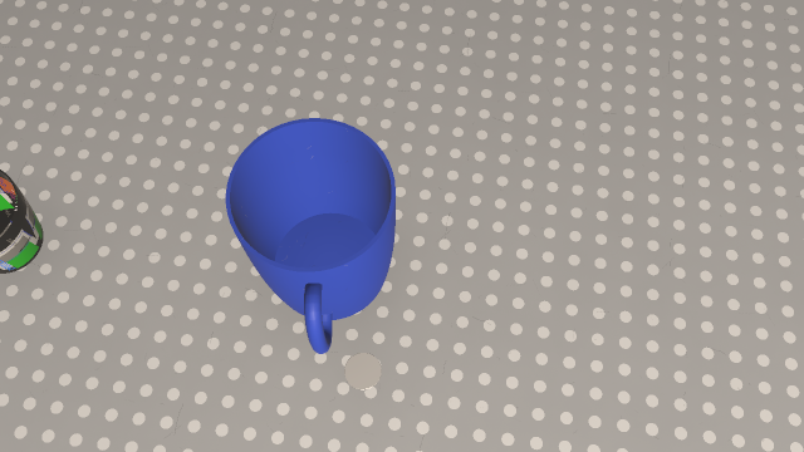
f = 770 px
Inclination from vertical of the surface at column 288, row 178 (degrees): 3
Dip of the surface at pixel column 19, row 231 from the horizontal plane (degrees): 83
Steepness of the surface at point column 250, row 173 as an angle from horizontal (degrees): 90
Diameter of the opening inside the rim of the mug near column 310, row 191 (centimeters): 9.3
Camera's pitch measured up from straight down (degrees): 23
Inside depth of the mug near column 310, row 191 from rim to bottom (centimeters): 12.1
